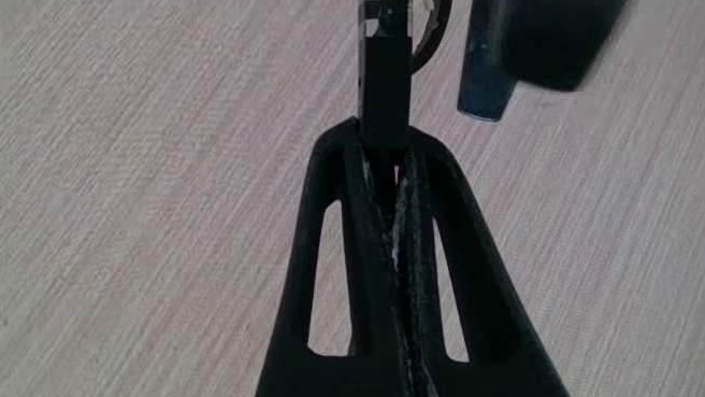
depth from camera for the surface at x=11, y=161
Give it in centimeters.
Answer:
25.8
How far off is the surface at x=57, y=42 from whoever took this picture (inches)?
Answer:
10.8
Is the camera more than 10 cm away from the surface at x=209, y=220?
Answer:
Yes
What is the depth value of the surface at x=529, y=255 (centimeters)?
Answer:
29.4
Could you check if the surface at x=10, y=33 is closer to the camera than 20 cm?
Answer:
No
